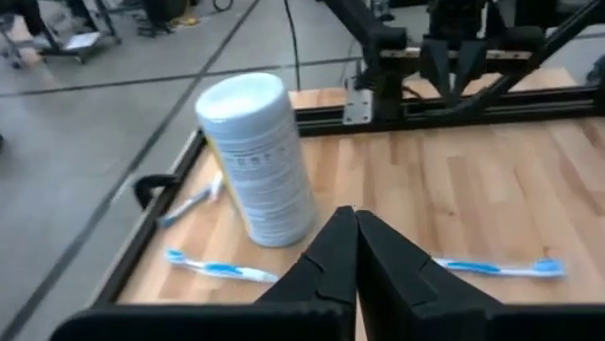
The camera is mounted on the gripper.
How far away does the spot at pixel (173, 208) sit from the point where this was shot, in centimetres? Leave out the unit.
63.5
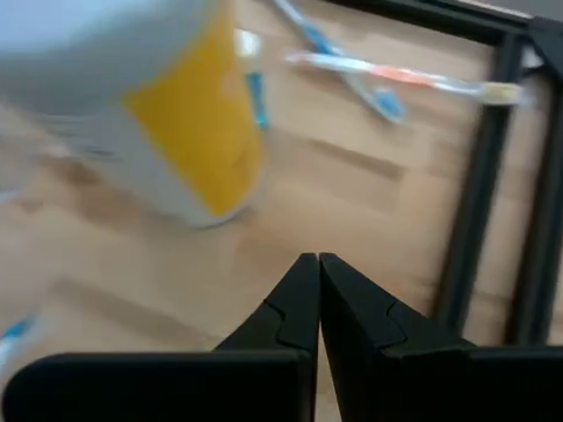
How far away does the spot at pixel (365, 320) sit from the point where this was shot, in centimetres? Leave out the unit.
6.8
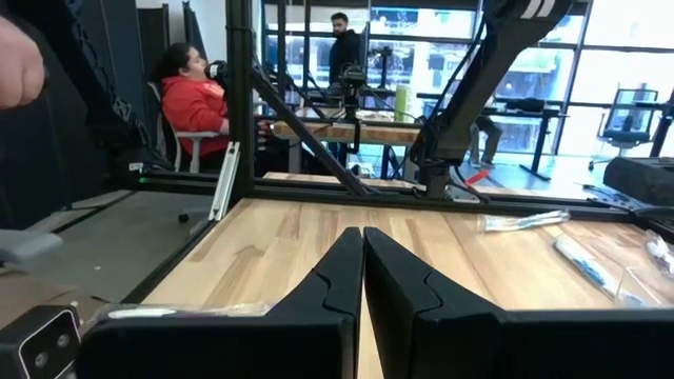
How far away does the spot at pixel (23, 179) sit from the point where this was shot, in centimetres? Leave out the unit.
217.5
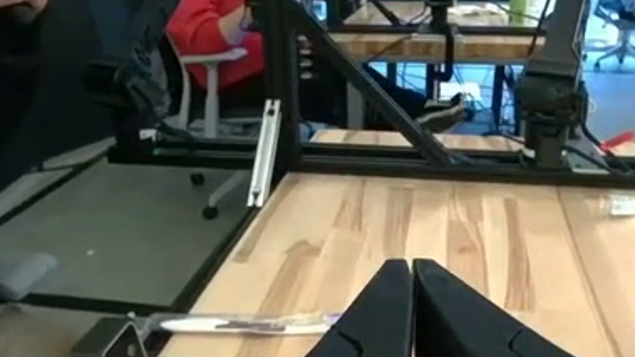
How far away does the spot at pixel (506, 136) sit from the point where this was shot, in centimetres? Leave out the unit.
85.8
